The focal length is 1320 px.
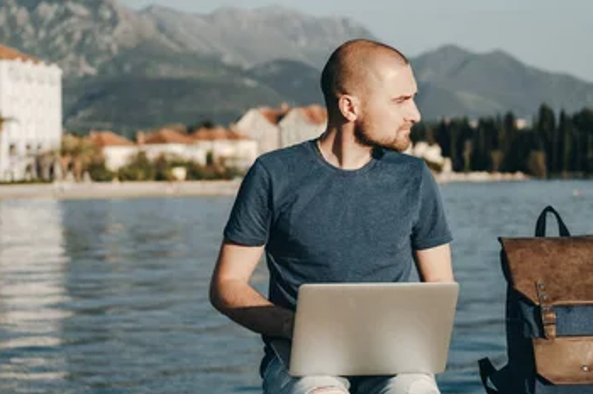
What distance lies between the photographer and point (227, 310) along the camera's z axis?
475cm

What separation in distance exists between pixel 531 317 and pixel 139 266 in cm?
3069

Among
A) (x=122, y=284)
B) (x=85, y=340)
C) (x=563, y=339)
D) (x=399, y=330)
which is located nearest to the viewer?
(x=399, y=330)

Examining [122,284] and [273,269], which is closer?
[273,269]

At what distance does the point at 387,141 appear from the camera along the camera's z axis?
4671 mm

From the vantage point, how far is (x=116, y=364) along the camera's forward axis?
647 inches

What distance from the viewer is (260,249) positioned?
4.80m

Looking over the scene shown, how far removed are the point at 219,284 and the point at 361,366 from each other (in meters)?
0.59

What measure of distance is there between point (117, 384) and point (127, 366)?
4.49 feet

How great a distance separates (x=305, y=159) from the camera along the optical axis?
15.4 feet

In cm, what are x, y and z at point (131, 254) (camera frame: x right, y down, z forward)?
(-510, 178, 4084)

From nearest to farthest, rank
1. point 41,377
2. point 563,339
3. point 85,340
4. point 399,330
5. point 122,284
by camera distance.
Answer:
point 399,330 < point 563,339 < point 41,377 < point 85,340 < point 122,284

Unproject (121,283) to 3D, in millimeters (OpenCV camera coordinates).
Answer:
(-3925, 1937, 29597)

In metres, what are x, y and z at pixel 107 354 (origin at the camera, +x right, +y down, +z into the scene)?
(-2.46, 2.06, 17.26)

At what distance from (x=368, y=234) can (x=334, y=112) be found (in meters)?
0.45

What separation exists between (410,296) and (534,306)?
1.12 metres

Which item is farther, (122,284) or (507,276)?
(122,284)

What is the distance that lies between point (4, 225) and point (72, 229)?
3.54 metres

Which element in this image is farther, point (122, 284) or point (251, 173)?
point (122, 284)

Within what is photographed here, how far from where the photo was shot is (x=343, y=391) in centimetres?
453

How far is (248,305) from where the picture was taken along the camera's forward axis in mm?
4678

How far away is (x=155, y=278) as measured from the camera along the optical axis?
103ft

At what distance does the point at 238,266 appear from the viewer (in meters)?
4.74
